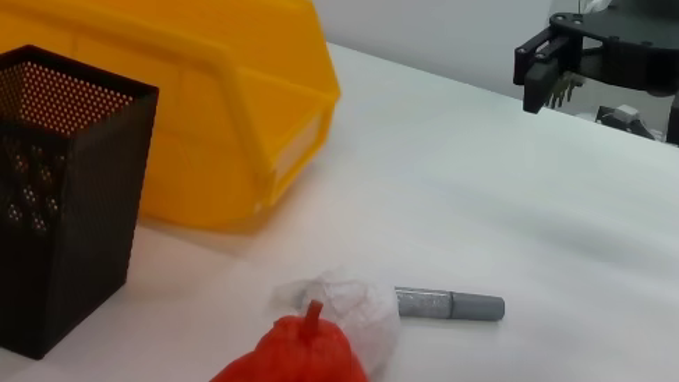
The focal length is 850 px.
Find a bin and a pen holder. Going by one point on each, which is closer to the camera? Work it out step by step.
Bin: pixel (215, 18), depth ≈ 58.9 cm
Pen holder: pixel (57, 248), depth ≈ 35.9 cm
Depths: 35.9 < 58.9
Answer: pen holder
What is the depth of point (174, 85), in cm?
46.8
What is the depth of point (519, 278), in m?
0.54
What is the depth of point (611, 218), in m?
0.66
